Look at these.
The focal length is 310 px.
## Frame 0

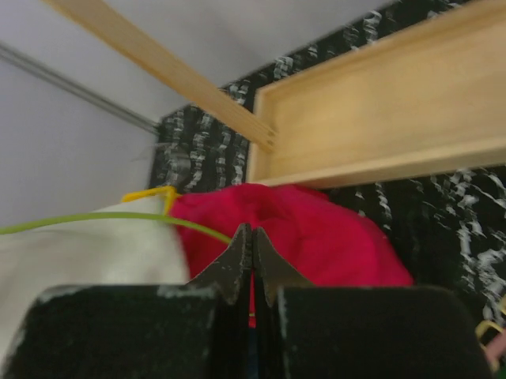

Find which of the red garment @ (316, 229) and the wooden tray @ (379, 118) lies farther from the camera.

wooden tray

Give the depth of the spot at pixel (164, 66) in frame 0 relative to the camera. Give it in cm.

45.7

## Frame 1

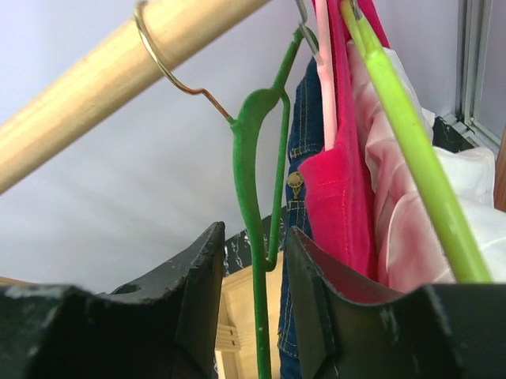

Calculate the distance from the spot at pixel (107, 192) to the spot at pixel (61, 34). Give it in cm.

26.7

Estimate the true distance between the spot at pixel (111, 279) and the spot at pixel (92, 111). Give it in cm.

72.7

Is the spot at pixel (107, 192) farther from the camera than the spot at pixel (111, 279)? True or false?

false

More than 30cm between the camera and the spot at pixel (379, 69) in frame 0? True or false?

true

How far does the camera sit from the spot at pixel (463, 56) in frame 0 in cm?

47.2

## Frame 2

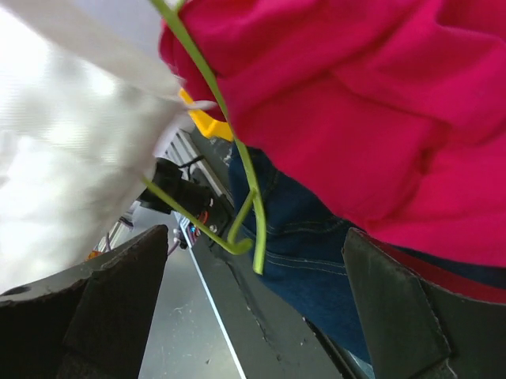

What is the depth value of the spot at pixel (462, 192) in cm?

19.5

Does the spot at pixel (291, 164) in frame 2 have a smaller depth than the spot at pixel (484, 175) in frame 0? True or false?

true

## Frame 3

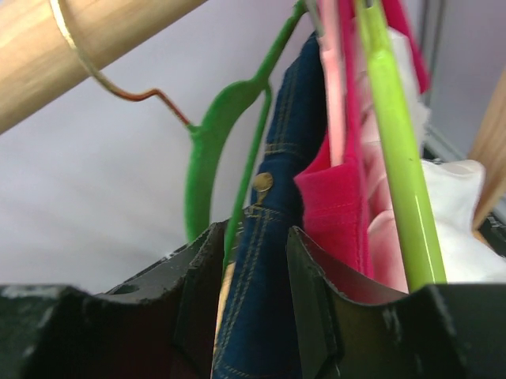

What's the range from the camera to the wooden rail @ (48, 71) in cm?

9.2

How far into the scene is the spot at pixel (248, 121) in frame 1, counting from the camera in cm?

20.3

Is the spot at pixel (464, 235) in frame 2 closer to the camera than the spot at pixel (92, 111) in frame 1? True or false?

false

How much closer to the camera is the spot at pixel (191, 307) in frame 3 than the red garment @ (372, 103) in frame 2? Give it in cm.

11.8

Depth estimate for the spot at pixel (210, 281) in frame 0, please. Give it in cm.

8.2

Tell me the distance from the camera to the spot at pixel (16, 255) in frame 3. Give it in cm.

52.8

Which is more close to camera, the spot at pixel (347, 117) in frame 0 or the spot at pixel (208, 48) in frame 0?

spot at pixel (347, 117) in frame 0

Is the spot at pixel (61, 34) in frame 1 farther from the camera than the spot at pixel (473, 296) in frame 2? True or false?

true

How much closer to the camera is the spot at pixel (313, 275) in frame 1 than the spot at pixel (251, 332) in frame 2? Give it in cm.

33.0

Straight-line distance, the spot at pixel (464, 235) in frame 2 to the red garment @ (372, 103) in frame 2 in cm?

9.9

